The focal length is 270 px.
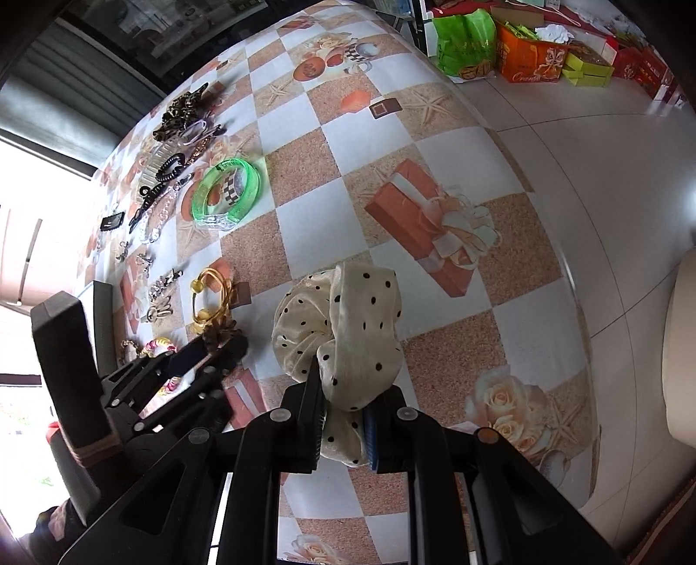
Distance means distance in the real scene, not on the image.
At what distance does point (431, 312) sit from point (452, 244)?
47 millimetres

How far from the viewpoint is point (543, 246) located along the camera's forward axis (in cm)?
14.1

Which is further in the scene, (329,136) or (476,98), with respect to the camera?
(476,98)

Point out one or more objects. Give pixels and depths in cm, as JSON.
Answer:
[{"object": "cream polka-dot scrunchie", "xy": [344, 322], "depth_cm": 8.6}, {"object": "brown coil", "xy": [222, 335], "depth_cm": 20.2}]

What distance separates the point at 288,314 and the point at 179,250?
0.671 feet

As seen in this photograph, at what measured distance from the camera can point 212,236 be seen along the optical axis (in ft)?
0.772

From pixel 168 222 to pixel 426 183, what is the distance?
28.0 cm

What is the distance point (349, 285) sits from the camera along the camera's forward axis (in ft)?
0.289

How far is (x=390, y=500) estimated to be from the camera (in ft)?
0.511

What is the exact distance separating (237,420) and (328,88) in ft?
1.086

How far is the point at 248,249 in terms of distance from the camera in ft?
0.719

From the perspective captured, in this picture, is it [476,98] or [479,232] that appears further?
[476,98]

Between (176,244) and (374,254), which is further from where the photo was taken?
(176,244)

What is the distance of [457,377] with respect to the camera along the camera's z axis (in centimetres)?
15.4

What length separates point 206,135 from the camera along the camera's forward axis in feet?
0.861

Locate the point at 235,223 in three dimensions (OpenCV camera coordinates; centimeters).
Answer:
(-9.6, -6.7, 22.5)

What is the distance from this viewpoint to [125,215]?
12.22 inches

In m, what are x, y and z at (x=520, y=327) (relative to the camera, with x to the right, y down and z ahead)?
(0.114, 0.019, 0.142)
